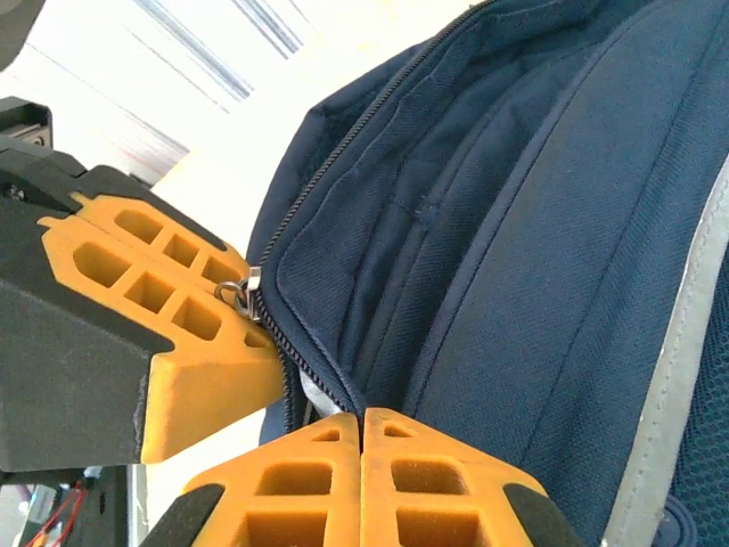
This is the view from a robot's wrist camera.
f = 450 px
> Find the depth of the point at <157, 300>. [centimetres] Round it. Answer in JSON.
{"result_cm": 11}
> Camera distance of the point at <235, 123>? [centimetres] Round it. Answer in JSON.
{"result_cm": 46}
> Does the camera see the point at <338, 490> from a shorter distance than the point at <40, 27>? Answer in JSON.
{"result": true}
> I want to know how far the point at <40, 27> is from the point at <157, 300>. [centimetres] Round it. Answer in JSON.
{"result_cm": 44}
